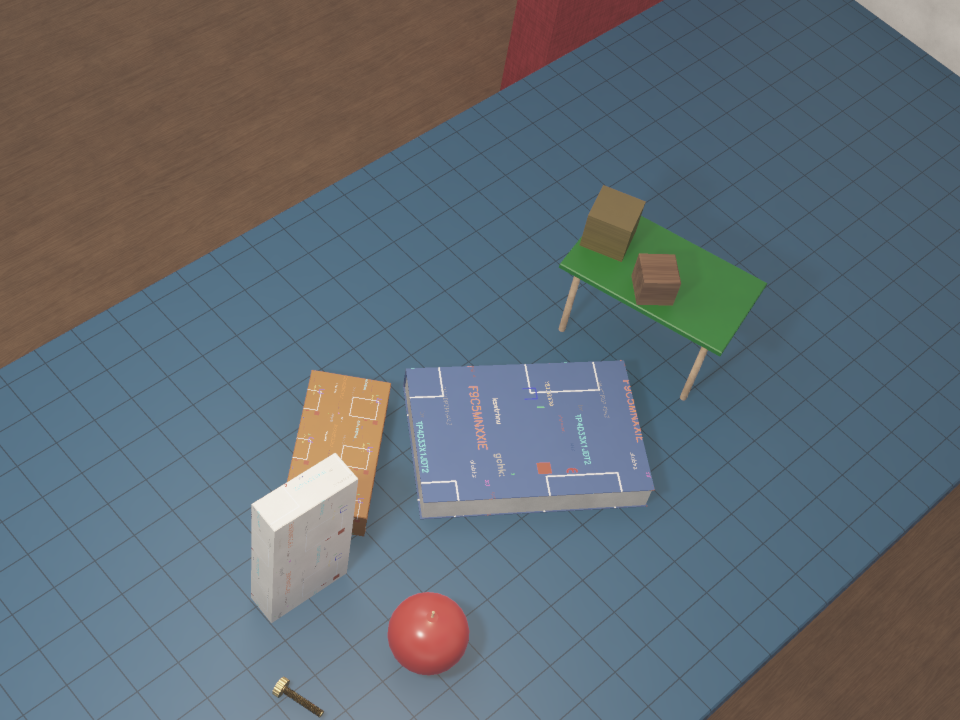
- Depth of the spot at (x=444, y=449) from the viewer? (in m) Use a full sentence.
- The camera is separated from the spot at (x=444, y=449) by 1.48 m.
- Depth of the block at (x=656, y=279) from the viewer? (in m) Use a full sentence.
- The camera is separated from the block at (x=656, y=279) by 1.50 m.
- Depth of the box at (x=302, y=536) from the viewer? (in m) Use a full sentence.
- The camera is separated from the box at (x=302, y=536) by 1.28 m.
- Depth of the spot at (x=11, y=96) from the viewer? (in m) Use a full sentence.
- The camera is separated from the spot at (x=11, y=96) by 2.63 m.
